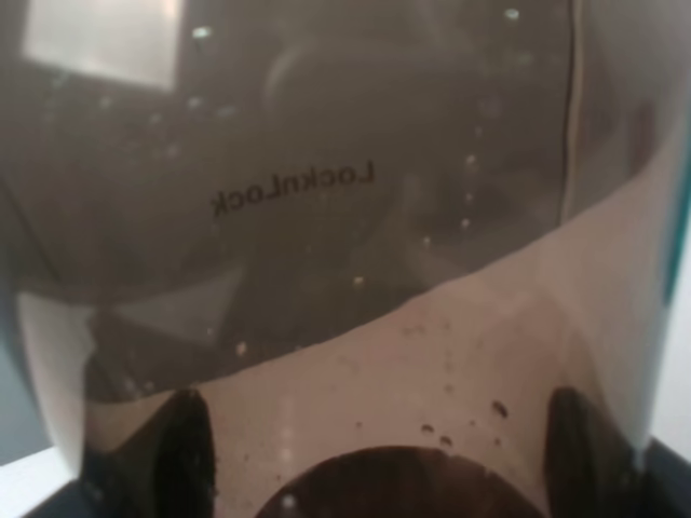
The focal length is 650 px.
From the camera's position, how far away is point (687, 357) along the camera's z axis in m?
0.230
